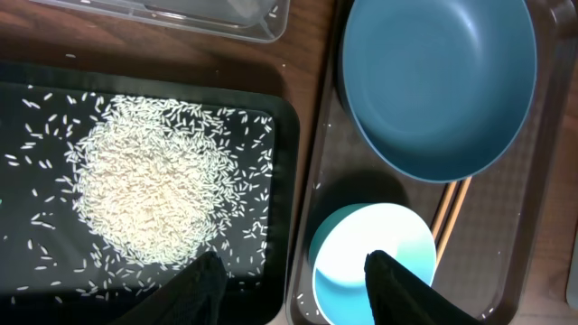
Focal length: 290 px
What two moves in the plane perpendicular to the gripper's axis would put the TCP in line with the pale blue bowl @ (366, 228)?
Right: 74 mm, down: 113 mm.

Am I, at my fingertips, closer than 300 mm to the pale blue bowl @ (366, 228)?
Yes.

